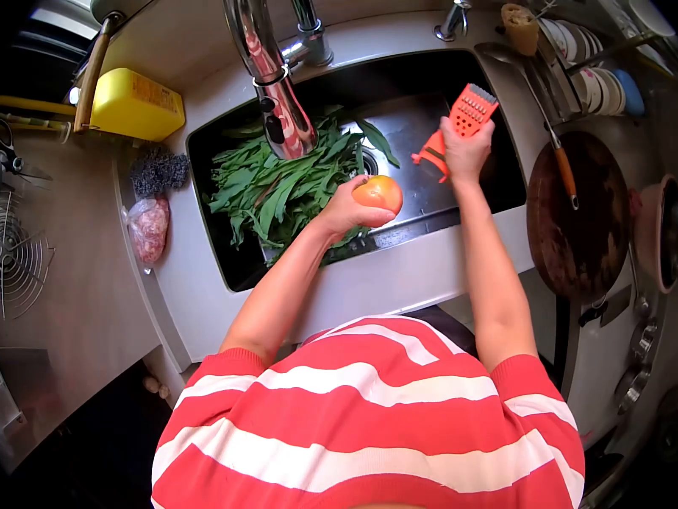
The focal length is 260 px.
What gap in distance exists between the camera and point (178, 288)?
18.76 inches

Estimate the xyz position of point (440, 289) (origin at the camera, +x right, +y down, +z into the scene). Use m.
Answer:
(0.180, 0.060, 0.436)

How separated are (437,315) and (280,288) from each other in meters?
0.275

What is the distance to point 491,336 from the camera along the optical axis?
0.278m

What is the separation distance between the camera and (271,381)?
0.720ft

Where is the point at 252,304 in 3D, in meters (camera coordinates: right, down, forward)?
(-0.118, 0.067, 0.338)

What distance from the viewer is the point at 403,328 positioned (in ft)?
1.037

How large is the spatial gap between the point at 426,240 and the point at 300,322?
0.867 feet

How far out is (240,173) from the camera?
1.703 ft

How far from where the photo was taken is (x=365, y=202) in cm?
36.3

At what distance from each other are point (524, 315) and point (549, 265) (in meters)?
0.191

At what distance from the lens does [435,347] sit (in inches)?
12.09

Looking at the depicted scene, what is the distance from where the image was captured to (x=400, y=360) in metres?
0.261

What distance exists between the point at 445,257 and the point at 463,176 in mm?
153

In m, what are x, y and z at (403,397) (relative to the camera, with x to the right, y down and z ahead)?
(0.058, 0.130, 0.206)

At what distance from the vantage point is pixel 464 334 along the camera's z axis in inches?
15.99
